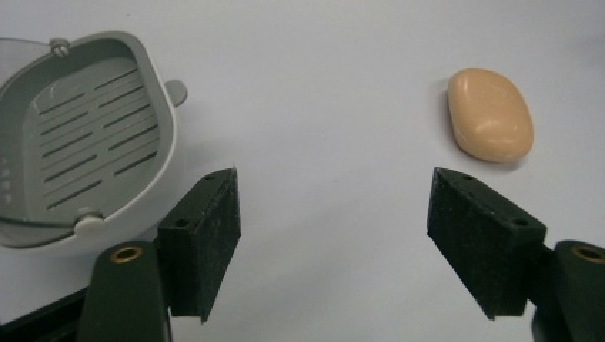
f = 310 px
Prompt: Looking at this photo, would you say pixel (298, 315) is nearer to the camera than the soap at (490, 116)?
Response: yes

Prompt: Locate the dish with one point.
Response: (77, 163)

Prompt: Estimate depth: pixel (114, 257). [cm]
Response: 6.6

Prompt: What is the distance between pixel (435, 49) and pixel (161, 16), measured point to point (cm)?
Response: 26.4

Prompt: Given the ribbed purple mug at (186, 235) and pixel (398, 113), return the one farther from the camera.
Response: ribbed purple mug not visible

